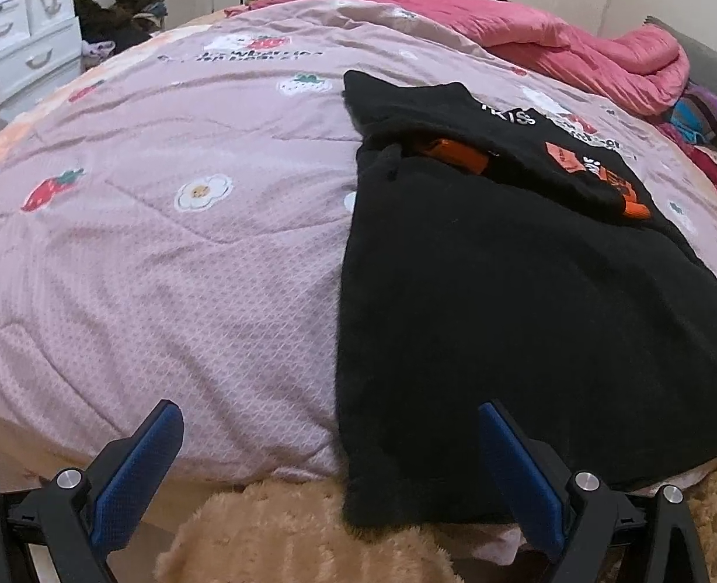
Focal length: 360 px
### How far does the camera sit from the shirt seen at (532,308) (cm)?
17.3 cm

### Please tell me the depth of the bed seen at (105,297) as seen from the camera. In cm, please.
15.4 cm

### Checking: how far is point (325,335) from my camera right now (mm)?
156 mm

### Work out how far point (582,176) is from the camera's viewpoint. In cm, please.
31.0 cm

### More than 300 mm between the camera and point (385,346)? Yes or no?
no

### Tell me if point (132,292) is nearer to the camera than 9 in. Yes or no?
yes

